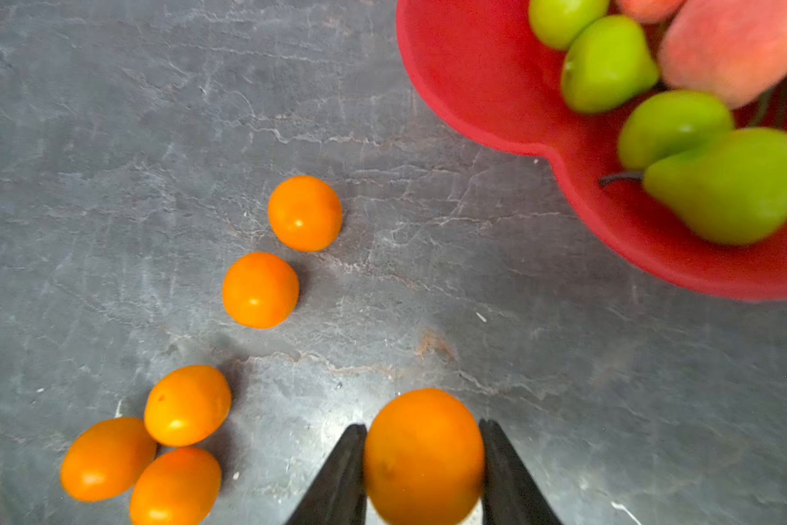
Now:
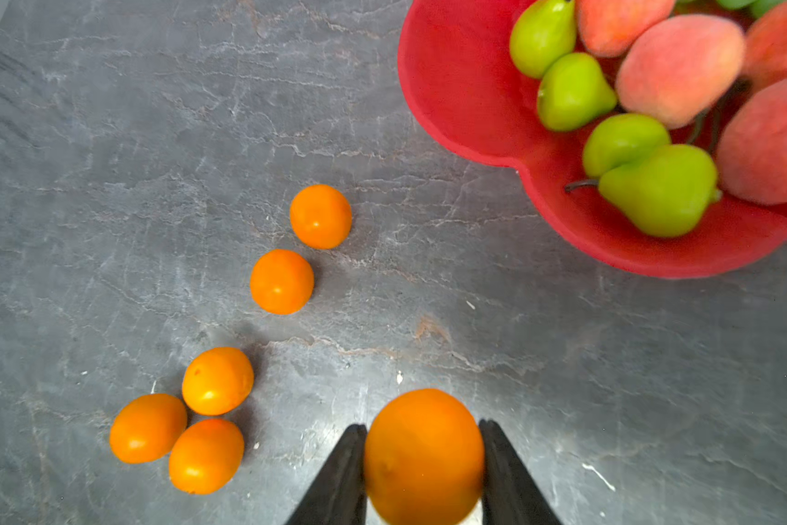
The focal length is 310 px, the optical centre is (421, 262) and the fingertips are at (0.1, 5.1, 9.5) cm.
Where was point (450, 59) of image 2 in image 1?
[460, 23]
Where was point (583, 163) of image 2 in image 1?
[619, 153]
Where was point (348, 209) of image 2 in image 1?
[338, 205]
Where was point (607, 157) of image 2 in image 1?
[653, 145]
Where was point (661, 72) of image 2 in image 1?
[724, 37]
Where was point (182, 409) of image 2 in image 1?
[148, 437]
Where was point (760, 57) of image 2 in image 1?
out of view
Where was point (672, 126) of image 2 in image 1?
[733, 106]
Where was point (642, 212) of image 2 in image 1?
[704, 212]
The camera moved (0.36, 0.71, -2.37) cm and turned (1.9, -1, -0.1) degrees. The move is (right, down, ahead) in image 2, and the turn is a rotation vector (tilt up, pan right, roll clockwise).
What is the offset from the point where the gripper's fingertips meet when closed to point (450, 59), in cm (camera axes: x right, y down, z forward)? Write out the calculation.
Match in image 1: (460, 23)
Lens distortion: small
Without the rotation = (460, 23) rotated by (-1.9, 1, 0.1) degrees = (465, 39)
Shift in y = 39 − 59 = -20 px
Pixels from centre = 39 − 262 = -223 px
Depth = (focal length × move down − pixels from centre × move ahead) / shift = (310 × 0.71 − (-223) × (-2.37)) / (-20) = (220.1 − 528.51) / (-20) = -308.41 / (-20) = 15.4 cm
Right of the camera ≈ 1.4 cm
Down from the camera ≈ -9.4 cm
From the fingertips = (right, down, depth) − fingertips = (1.4, -9.4, 15.4) − (0.1, 5.1, 9.5) = (1.3, -14.5, 5.9) cm
Would closing now pinch that exact spot? no
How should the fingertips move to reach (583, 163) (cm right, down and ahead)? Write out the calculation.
Match in image 1: (619, 153)
Lens distortion: small
Without the rotation = (619, 153) rotated by (-1.9, 1, 0.1) degrees = (625, 164)
Shift in x = 625 − 583 = 42 px
Pixels from centre = 625 − 421 = 204 px
Depth = (focal length × move right − pixels from centre × move ahead) / shift = (310 × 0.36 − 204 × (-2.37)) / 42 = (111.6 − (-483.48)) / 42 = 595.08 / 42 = 14.2 cm
Right of the camera ≈ 7.5 cm
Down from the camera ≈ -4.2 cm
From the fingertips = (right, down, depth) − fingertips = (7.5, -4.2, 14.2) − (0.1, 5.1, 9.5) = (7.4, -9.3, 4.7) cm
Would closing now pinch that exact spot? no
